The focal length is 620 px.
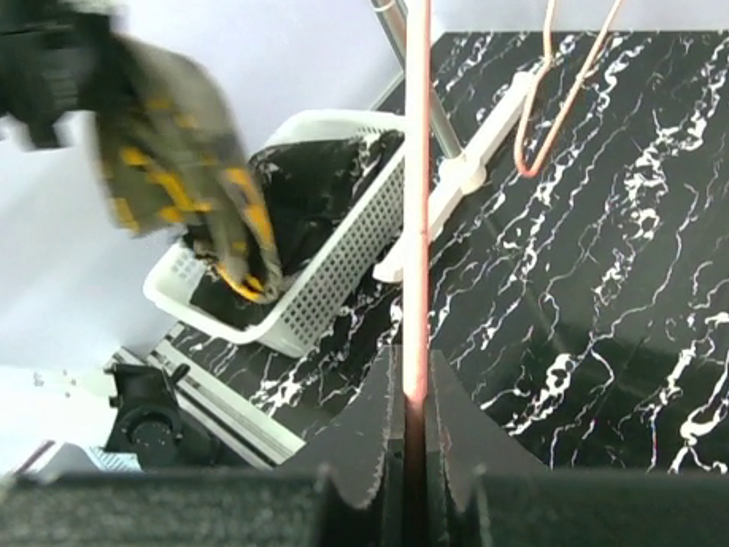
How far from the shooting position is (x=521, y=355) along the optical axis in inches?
23.64

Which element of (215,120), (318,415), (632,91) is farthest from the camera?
(632,91)

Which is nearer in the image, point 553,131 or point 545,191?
point 545,191

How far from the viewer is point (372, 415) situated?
0.098 metres

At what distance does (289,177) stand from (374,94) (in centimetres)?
36.5

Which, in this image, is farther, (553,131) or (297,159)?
(297,159)

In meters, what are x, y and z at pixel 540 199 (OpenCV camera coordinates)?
(0.209, -0.088, 0.723)

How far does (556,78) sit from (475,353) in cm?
44.9

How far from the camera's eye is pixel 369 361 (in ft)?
2.283

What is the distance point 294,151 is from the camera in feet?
2.829

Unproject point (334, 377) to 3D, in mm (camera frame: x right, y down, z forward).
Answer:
(-33, 117, 707)

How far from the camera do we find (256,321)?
73.5 centimetres

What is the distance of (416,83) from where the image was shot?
0.122 metres

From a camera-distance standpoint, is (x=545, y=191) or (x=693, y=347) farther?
(x=545, y=191)

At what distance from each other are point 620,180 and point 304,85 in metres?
0.571

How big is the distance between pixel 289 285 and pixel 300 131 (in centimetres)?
31.1

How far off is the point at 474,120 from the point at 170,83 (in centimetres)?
46.5

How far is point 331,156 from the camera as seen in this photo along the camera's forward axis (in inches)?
32.54

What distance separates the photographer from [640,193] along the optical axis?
653mm

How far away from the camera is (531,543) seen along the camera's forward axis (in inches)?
1.21

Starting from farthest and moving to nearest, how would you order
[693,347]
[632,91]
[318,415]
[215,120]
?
[632,91], [318,415], [215,120], [693,347]

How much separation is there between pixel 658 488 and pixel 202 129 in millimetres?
590

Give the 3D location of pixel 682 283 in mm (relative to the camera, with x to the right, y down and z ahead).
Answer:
(300, 10, 561)
